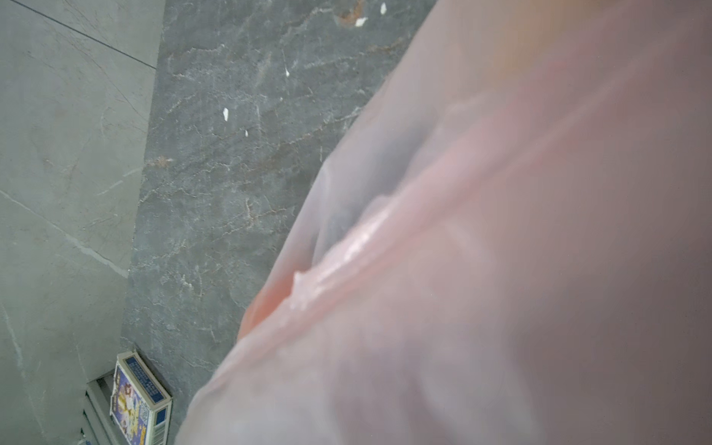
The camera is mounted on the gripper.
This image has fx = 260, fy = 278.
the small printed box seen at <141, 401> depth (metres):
0.236
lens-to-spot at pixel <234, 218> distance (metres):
0.200
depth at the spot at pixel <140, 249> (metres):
0.283
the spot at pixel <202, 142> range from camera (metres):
0.226
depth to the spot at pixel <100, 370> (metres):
0.371
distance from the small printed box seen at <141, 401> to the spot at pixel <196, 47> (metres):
0.322
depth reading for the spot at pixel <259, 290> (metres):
0.184
